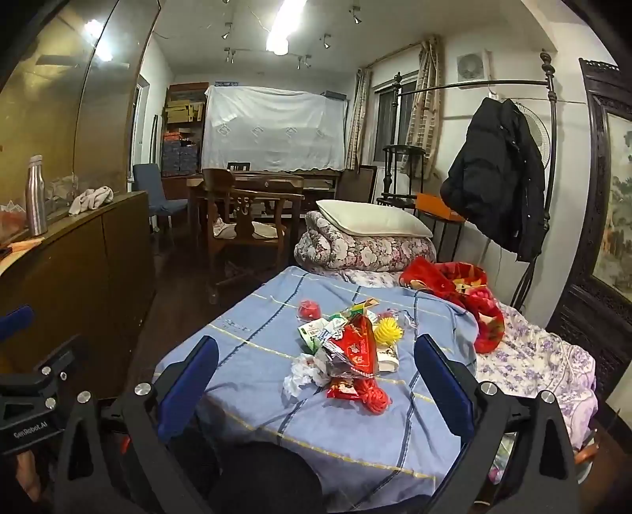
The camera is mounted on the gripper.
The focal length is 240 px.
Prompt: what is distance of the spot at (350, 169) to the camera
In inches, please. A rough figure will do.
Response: About 118 inches.

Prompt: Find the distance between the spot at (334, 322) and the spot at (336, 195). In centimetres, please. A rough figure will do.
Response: About 334 centimetres.

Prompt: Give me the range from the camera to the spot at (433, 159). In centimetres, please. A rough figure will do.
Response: About 181 centimetres.

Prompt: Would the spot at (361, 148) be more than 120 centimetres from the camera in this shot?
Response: Yes.

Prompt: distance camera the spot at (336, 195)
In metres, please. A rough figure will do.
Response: About 3.51 metres.

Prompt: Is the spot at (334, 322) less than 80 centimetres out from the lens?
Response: Yes.

